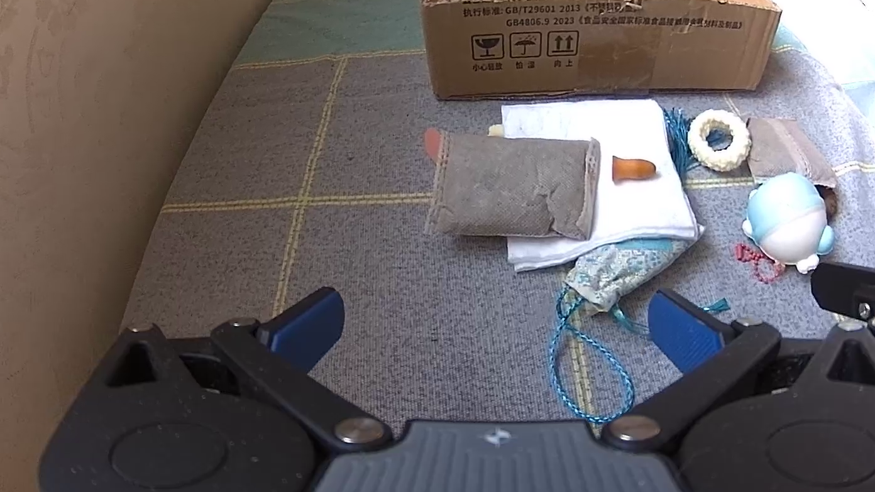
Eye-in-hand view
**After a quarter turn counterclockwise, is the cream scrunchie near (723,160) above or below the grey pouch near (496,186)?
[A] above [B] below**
[A] above

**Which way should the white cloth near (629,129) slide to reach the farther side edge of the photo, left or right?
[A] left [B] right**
[A] left

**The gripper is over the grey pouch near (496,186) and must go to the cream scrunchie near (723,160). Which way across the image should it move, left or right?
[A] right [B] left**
[A] right

